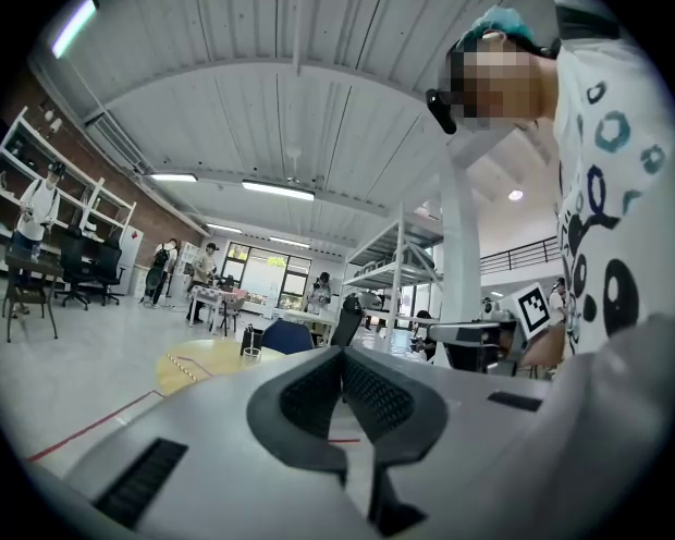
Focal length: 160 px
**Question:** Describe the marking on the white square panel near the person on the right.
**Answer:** It has a black-and-white blocky square marker printed on it.

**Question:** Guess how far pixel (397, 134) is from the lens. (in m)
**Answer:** 1.5

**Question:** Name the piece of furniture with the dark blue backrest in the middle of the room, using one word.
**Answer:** Chair

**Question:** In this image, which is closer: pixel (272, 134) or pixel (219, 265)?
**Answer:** pixel (272, 134)

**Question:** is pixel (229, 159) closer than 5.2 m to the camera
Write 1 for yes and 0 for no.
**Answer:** 1

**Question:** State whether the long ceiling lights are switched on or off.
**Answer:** The long ceiling lights are switched on.

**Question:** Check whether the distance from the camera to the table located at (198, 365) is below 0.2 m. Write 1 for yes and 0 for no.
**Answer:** 0

